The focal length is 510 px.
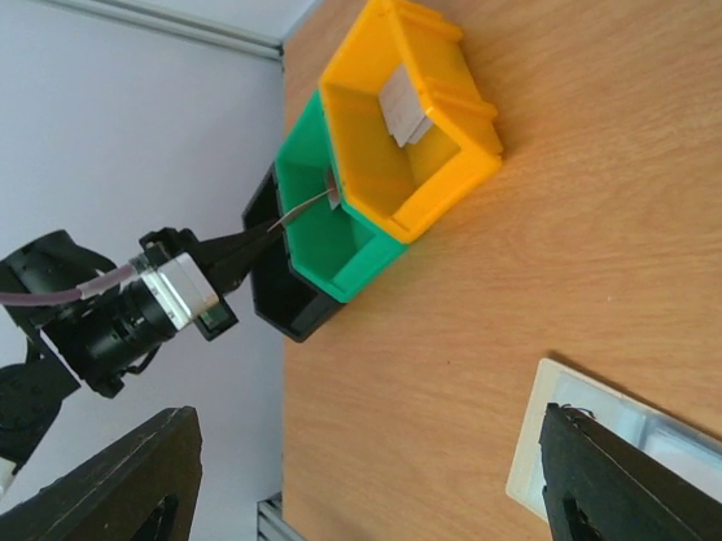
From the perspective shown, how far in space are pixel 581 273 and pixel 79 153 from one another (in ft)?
2.152

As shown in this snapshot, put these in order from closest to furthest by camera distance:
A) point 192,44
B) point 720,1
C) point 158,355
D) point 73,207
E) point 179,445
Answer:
point 179,445 → point 720,1 → point 73,207 → point 158,355 → point 192,44

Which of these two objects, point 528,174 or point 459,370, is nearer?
point 528,174

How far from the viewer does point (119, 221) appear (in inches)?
27.88

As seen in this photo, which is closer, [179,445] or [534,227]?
[179,445]

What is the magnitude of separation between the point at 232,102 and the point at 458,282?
0.550 metres

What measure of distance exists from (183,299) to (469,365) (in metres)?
0.225

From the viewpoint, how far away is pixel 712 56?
0.855 ft

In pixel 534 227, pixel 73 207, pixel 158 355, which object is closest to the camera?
pixel 534 227

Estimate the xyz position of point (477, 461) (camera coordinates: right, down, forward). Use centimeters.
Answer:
(9.2, 15.0, 40.2)

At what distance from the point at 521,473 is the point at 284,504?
45.9 cm

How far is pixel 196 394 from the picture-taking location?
748 mm

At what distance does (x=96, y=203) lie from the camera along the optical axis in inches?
27.30

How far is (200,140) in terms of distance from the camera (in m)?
0.775

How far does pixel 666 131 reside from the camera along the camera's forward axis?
281mm

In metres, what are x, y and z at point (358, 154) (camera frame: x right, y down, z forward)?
(-0.002, -0.104, 0.453)

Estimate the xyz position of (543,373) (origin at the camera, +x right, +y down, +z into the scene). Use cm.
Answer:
(12.4, 7.0, 34.6)

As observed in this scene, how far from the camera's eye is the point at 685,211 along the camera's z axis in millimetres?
272

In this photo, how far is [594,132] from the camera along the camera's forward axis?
32.0 centimetres

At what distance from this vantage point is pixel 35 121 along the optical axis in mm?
661

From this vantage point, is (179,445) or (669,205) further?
(669,205)

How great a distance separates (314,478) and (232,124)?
536 mm

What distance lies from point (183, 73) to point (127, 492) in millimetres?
808
